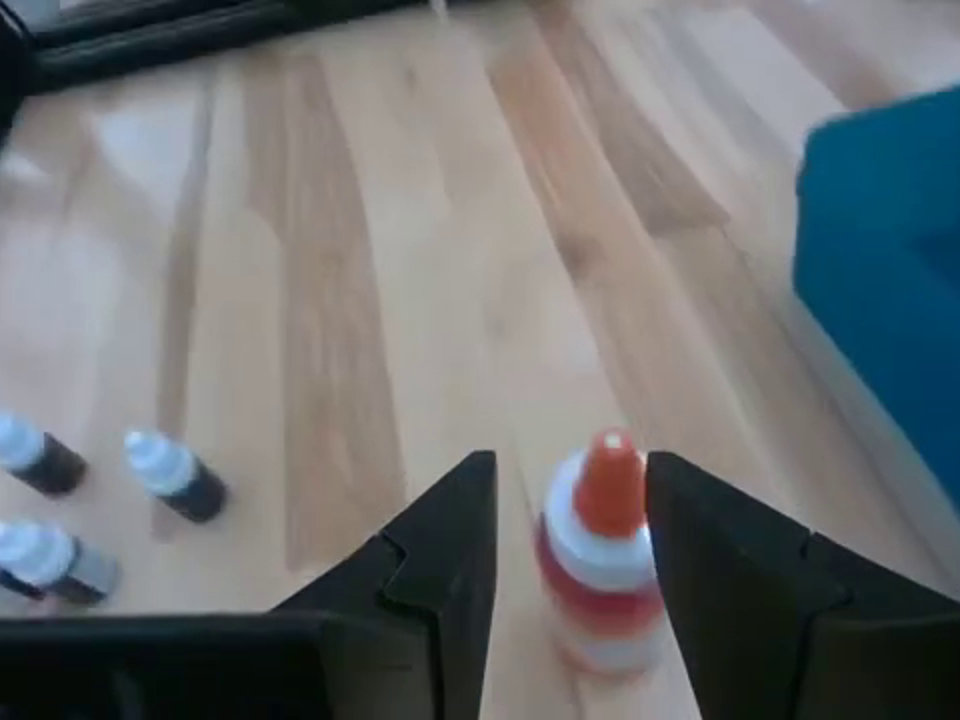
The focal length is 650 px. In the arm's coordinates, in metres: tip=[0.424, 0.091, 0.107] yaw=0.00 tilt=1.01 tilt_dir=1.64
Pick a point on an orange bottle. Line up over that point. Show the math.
Orange bottle: at (593, 551)
Where the gripper would land: (574, 511)
Error right in the image ≈ 0.003 m
Error up in the image ≈ -0.005 m
Image right, in the arm's axes = (cos(yaw), sin(yaw)) = (cos(0.00), sin(0.00)) = (1.000, 0.000)
Image up, in the arm's axes = (-sin(yaw), cos(yaw)) = (0.000, 1.000)
Move = error right × image right + error up × image up = 0.003 × (1.000, 0.000) + (-0.005) × (0.000, 1.000) = (0.003, -0.005) m
Target = tip + move = (0.424, 0.091) + (0.003, -0.005) = (0.427, 0.086) m
Distance to move = √(0.003² + (-0.005)²) = 0.006 m
Lined up before moving (within 0.02 m)? 0.006 < 0.02, so yes
